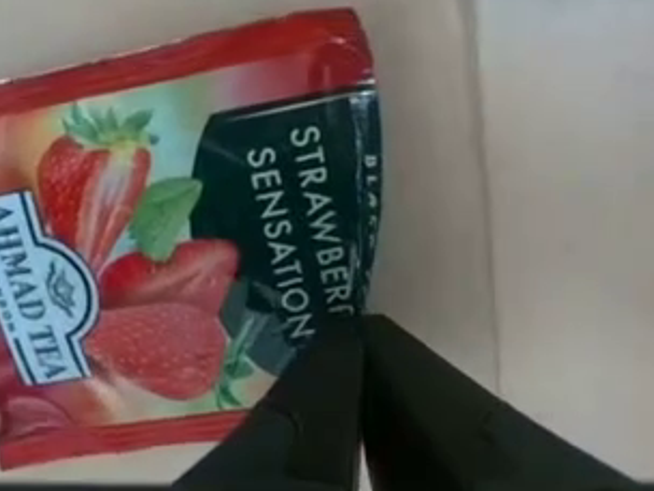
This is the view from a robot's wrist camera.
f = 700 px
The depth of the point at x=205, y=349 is 105 mm.
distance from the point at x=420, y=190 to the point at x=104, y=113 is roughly 47 mm
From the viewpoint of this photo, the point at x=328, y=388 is 79 mm away.
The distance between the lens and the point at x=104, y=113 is 94 mm.
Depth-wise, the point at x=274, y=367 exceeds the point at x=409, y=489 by 29 mm.
